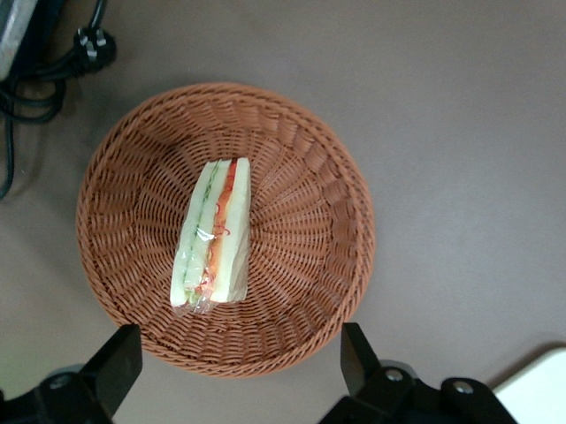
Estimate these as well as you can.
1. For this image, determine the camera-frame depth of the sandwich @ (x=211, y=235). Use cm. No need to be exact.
29
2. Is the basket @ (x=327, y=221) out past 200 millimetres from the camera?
yes
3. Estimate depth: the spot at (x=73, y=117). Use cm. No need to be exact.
38
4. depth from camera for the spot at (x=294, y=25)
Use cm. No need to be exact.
34
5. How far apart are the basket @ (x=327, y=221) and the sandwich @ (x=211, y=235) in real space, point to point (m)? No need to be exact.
0.13
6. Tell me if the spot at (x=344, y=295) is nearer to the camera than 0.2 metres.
no
